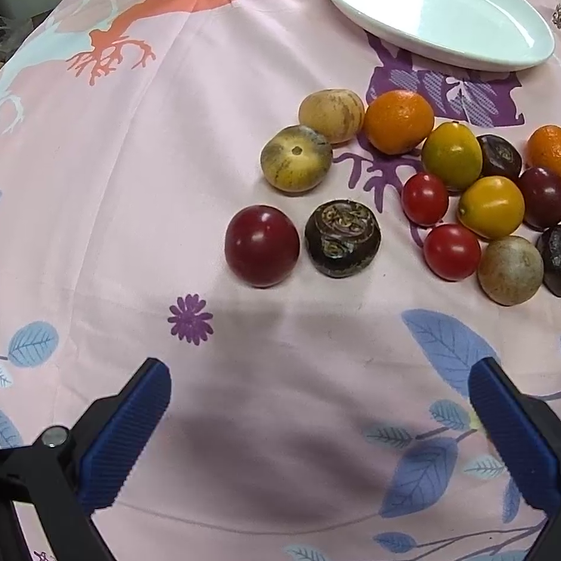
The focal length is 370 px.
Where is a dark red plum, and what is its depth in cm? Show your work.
Position in the image: (262, 245)
Endpoints: (262, 205), (262, 287)
Size in pixels = 287 - 205 = 82 px
True size ≈ 4.1 cm
Distance = focal length · true size / size in pixels = 370 · 4.1 / 82 = 18.5 cm
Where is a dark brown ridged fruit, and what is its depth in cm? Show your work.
Position in the image: (344, 236)
Endpoints: (330, 202), (355, 274)
Size in pixels = √((355 - 330)² + (274 - 202)²) = 76 px
True size ≈ 4.1 cm
Distance = focal length · true size / size in pixels = 370 · 4.1 / 76 = 20.0 cm
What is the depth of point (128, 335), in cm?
17.7
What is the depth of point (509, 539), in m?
0.141
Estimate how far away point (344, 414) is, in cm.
17.0
